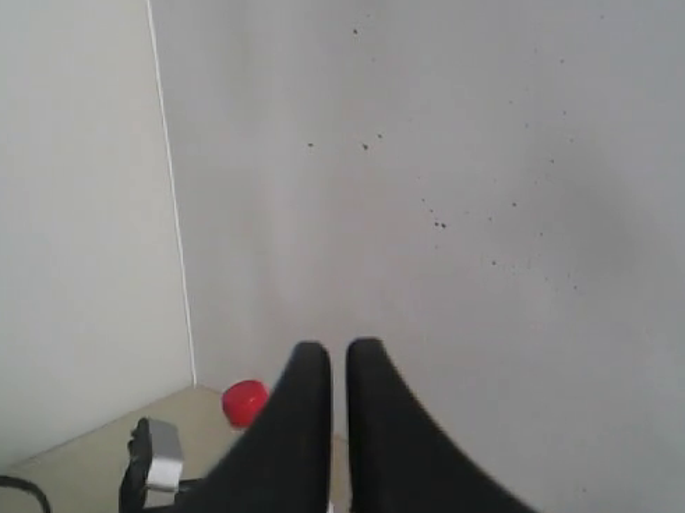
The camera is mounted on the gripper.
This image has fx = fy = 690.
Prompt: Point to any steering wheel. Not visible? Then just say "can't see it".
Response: can't see it

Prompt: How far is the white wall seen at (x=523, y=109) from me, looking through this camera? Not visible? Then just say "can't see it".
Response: about 0.698 m

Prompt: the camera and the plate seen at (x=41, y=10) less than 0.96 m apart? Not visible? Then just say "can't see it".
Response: can't see it

